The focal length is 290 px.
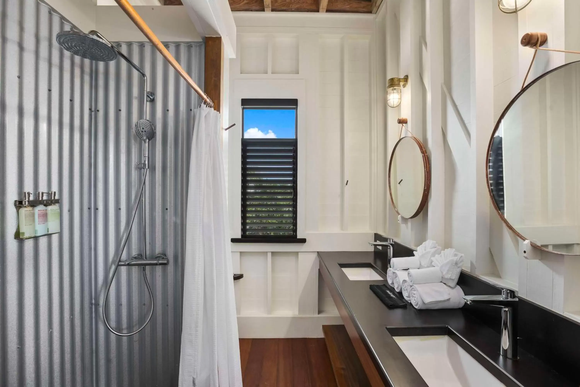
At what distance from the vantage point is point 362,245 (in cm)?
283

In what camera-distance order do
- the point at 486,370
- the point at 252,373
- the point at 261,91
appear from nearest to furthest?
the point at 486,370, the point at 252,373, the point at 261,91

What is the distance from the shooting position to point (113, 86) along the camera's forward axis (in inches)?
71.5

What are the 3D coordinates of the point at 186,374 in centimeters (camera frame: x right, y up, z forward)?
(-51, -88, 143)

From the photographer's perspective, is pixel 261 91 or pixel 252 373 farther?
pixel 261 91

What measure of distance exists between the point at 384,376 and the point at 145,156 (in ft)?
5.45

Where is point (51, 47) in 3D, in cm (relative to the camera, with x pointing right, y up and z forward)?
(-124, 76, 151)

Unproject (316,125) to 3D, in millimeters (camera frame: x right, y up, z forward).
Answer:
(253, 647, 2793)

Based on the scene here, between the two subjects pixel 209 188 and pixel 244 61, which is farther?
pixel 244 61

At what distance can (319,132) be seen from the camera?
2.86 metres

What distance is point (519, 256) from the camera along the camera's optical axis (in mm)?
1192

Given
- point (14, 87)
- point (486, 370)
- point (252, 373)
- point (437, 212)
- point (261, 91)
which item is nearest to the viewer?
point (486, 370)

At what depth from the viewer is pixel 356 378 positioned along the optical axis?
1726 millimetres

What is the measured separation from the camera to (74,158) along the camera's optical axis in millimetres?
1683

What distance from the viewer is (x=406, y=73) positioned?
2.23 metres

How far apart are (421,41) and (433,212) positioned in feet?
3.94

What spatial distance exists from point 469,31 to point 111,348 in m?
2.75

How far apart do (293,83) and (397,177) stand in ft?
4.37

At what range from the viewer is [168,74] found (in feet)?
6.03

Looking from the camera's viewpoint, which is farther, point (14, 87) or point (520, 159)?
point (14, 87)

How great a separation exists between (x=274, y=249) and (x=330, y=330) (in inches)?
33.8

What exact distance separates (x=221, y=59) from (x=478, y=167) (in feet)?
5.27

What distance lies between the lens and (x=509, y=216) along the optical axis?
1.17 meters
